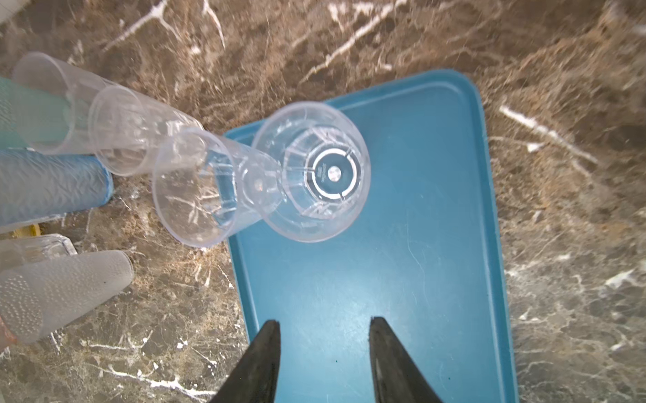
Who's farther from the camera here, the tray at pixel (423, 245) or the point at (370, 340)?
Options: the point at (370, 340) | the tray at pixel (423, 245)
the tray at pixel (423, 245)
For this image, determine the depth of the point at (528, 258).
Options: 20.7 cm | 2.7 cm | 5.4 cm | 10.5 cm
20.7 cm
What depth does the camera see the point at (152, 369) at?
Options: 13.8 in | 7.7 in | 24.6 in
13.8 in
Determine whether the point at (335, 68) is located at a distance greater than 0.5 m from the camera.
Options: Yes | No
No
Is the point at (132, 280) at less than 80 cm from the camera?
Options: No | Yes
Yes
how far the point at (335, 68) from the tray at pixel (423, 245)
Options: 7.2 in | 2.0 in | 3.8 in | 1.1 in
7.2 in
